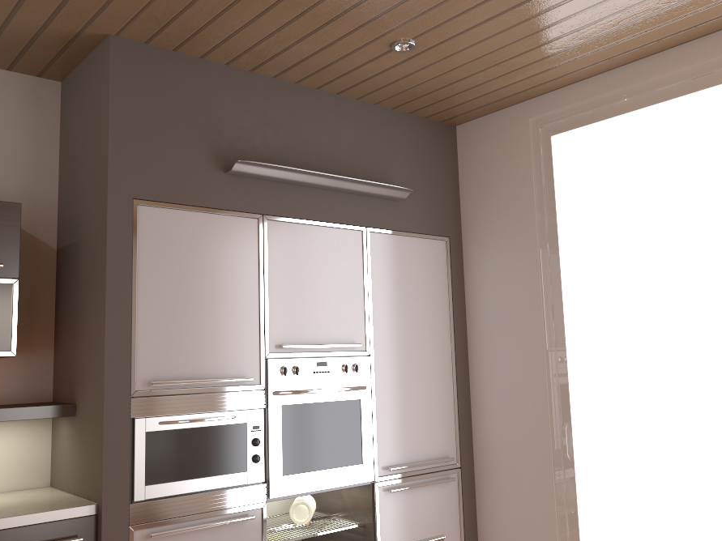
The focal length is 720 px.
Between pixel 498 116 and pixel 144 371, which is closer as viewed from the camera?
pixel 144 371

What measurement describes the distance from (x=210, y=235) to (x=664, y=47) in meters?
2.12

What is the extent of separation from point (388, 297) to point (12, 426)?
1782 mm

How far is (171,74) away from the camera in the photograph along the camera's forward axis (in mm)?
2966

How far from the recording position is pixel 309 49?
3020 millimetres

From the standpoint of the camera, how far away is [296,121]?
3360 mm

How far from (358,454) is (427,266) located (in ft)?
3.47

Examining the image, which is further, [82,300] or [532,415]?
[532,415]

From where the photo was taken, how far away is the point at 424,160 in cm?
389

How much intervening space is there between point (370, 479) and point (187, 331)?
3.80 ft

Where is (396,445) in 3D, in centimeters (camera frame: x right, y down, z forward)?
(17, 86, 354)

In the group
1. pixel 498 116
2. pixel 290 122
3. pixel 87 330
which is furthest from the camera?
pixel 498 116

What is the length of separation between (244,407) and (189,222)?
81cm

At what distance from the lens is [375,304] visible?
355 cm

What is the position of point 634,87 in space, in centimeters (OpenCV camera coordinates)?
(124, -84, 327)

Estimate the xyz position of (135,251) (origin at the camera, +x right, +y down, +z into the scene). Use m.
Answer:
(-0.88, -0.07, 2.78)

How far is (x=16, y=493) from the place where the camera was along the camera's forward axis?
290cm

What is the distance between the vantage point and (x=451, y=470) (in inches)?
148

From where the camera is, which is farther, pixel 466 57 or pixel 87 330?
pixel 466 57

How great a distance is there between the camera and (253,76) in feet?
10.6

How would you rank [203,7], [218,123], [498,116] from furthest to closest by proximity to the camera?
1. [498,116]
2. [218,123]
3. [203,7]

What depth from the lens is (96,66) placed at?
291 cm

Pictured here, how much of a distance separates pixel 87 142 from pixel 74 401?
106cm
